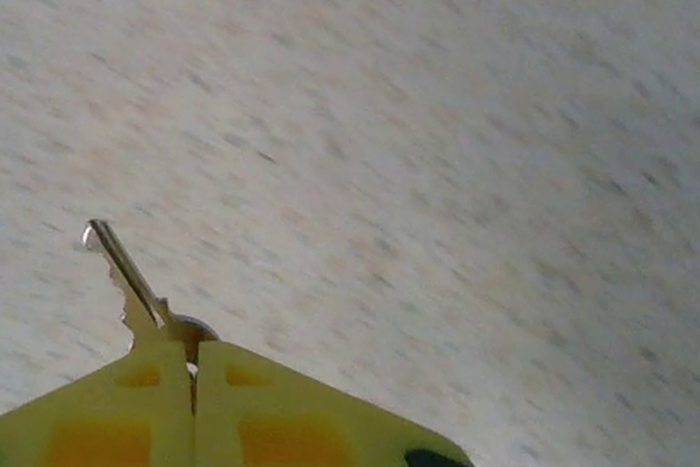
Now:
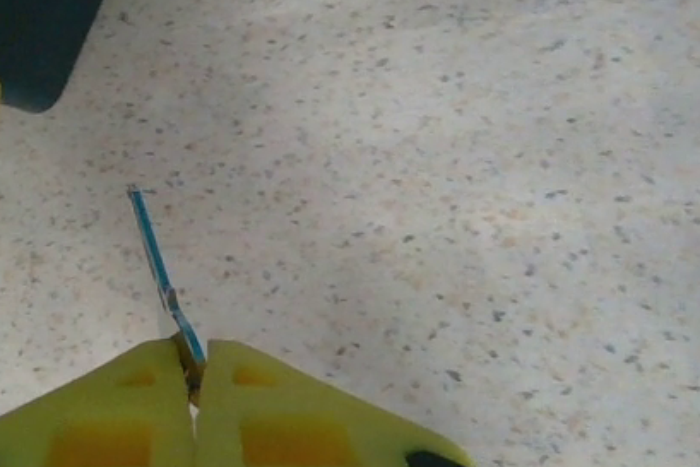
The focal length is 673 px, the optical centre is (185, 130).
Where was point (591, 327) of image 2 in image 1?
out of view
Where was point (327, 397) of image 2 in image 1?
on the gripper
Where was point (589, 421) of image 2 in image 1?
out of view
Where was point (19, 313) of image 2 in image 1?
[350, 320]
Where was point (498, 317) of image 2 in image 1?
out of view
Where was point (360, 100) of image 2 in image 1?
out of view
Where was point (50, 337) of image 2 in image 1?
[396, 365]
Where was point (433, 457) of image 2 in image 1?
on the gripper
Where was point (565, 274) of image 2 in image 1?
out of view
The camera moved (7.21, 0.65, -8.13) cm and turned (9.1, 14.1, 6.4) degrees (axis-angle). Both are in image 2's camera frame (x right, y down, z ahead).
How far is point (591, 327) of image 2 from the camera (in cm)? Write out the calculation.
In image 1: out of view, so can't triangulate
Depth by eye ≈ 19.7 cm
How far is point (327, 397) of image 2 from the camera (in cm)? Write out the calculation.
In image 1: it moves with the camera, so can't triangulate
Depth by eye ≈ 7.4 cm
